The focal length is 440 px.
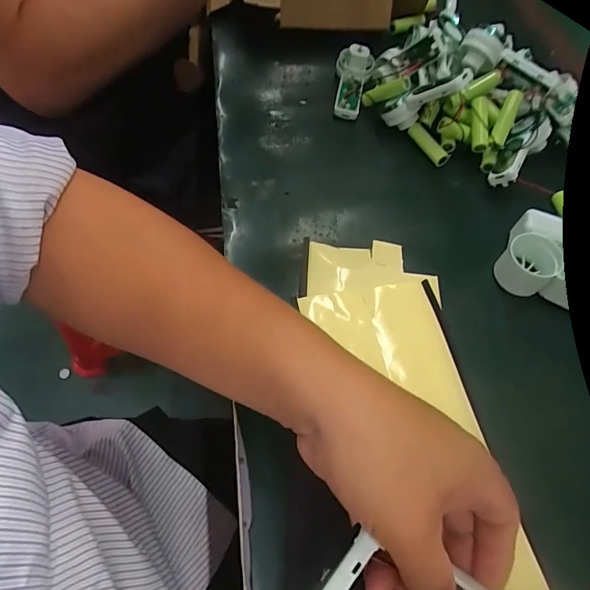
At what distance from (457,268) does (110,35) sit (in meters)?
0.34

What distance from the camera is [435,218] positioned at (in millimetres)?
380

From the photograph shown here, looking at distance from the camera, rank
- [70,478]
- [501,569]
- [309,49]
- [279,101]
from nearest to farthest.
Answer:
[501,569] → [70,478] → [279,101] → [309,49]

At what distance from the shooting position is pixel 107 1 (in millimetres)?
330

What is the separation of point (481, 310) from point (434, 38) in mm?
244

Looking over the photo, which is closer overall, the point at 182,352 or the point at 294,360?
the point at 294,360

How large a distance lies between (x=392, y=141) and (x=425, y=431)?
1.067 feet

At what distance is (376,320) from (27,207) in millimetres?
227

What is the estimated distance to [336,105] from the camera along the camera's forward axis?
1.433 ft

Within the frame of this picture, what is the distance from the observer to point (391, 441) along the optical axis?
0.612ft

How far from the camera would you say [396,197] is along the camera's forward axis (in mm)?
400

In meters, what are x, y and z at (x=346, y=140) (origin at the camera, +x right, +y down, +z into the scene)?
(0.052, -0.156, 0.442)

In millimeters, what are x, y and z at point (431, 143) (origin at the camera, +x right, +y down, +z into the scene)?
(130, -144, 418)

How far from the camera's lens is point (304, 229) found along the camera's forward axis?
1.202 ft

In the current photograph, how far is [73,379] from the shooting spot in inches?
40.85

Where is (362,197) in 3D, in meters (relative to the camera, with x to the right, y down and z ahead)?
(0.062, -0.089, 0.399)

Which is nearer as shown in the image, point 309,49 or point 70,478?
point 70,478

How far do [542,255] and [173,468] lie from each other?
36.5 cm

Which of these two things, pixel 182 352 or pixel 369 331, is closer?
pixel 182 352

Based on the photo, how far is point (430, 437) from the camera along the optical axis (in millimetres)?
195

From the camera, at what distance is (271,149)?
16.49 inches

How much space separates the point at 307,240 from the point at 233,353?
0.548 ft

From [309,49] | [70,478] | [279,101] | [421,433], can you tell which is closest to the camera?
[421,433]
